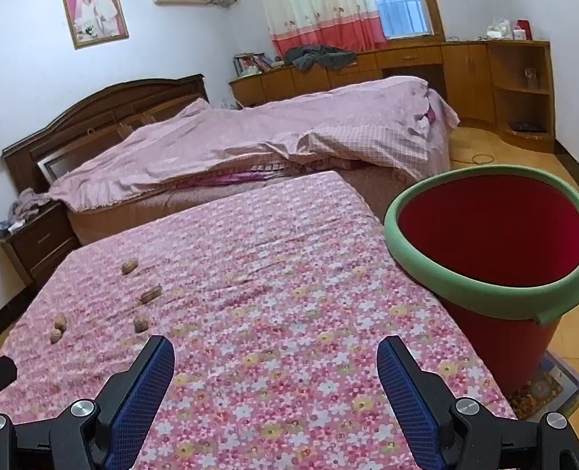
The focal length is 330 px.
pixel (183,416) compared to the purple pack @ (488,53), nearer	no purple pack visible
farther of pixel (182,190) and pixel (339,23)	pixel (339,23)
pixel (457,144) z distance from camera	221 cm
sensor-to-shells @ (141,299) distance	35 cm
